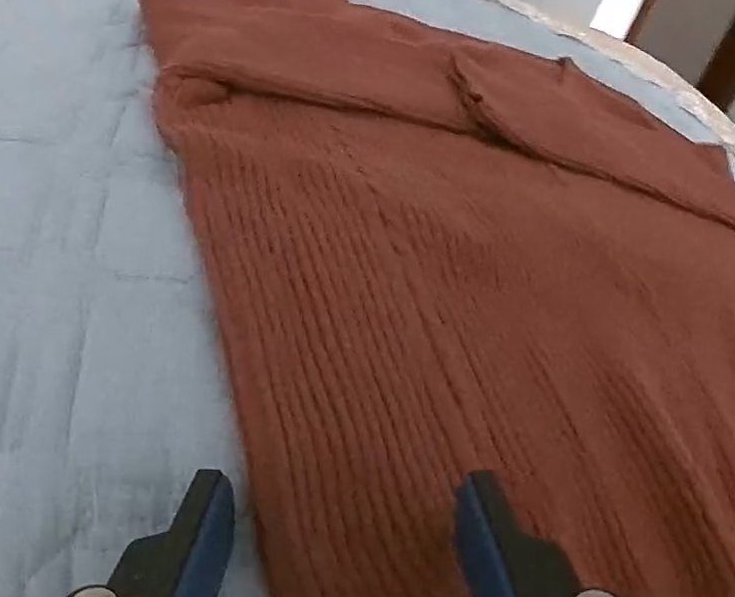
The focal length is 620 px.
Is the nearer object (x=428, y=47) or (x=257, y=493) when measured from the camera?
(x=257, y=493)

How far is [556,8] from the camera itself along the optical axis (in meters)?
2.459

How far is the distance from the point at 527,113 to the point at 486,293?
0.165m

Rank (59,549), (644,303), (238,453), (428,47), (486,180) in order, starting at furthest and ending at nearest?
(428,47) → (486,180) → (644,303) → (238,453) → (59,549)

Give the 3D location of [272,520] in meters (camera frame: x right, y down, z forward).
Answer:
(-0.019, 0.044, 0.117)

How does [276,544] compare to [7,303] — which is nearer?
[276,544]

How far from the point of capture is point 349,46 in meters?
0.298

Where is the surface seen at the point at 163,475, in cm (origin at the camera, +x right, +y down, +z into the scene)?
(-4.2, 3.7, 12.0)

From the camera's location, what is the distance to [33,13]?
25.8 cm

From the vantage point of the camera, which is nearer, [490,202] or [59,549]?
[59,549]

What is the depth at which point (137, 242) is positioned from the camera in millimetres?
166

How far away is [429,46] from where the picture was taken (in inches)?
13.31

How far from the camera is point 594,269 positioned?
22.2 cm

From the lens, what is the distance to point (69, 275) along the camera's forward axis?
14.9cm

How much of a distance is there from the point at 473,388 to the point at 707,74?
11.067 feet

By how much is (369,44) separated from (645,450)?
24.2 cm

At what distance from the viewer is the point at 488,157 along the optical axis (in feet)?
0.865

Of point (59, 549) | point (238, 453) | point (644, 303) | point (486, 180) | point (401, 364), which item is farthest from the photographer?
point (486, 180)

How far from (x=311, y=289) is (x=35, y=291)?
0.241ft

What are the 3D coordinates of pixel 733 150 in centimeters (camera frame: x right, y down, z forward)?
(34.9, -14.3, 50.3)

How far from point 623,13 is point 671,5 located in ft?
1.526

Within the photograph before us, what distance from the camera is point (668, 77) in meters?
0.641
